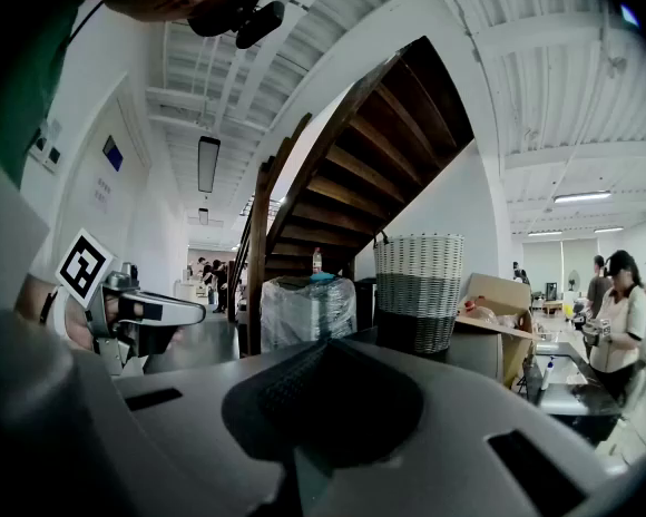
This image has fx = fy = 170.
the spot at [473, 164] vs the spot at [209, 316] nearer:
spot at [473, 164]
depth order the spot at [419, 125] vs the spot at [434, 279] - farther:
spot at [419, 125]
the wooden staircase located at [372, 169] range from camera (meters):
1.42
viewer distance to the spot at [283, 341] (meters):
1.02
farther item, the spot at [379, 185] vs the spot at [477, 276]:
spot at [379, 185]
